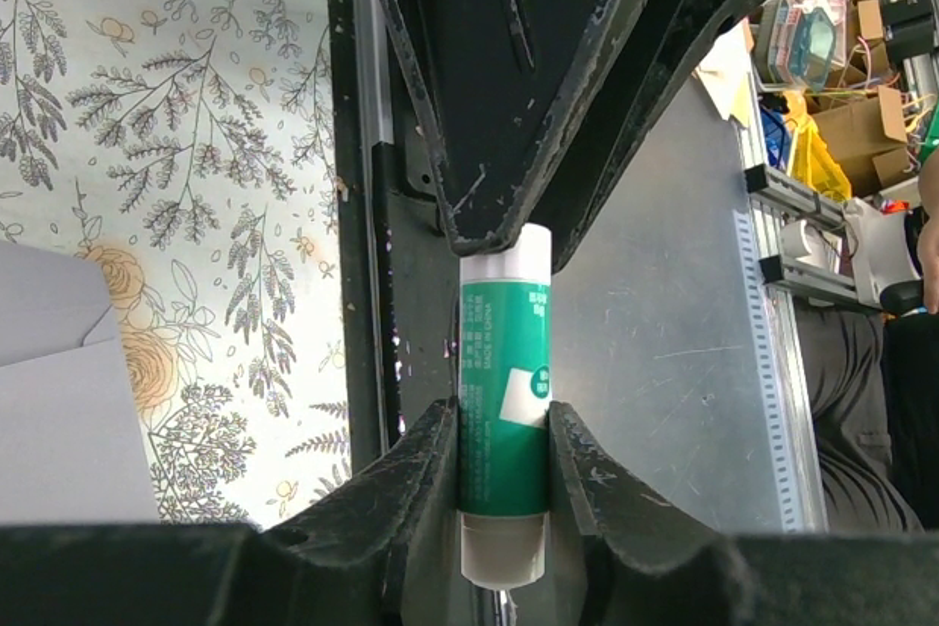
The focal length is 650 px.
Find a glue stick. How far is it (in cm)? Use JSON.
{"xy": [502, 278], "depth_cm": 13.2}
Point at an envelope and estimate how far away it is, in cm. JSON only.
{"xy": [2, 444], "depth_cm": 24.5}
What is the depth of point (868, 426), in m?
1.010
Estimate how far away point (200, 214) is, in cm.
31.6
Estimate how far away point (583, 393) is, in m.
0.489
